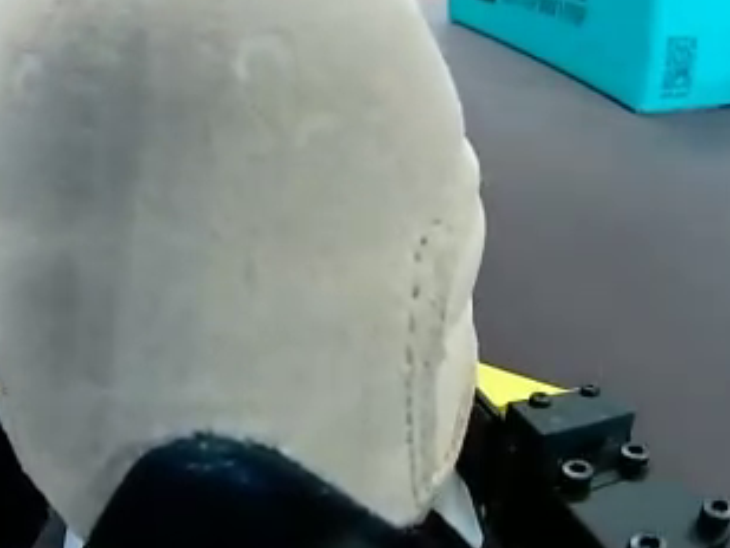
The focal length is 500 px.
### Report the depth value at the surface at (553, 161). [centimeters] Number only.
26.0

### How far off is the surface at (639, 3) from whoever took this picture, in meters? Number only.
0.282

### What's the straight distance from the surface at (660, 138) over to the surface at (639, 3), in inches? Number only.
3.9

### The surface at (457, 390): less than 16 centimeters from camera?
Yep.

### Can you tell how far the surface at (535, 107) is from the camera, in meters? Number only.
0.325

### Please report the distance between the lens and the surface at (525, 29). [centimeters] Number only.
43.0

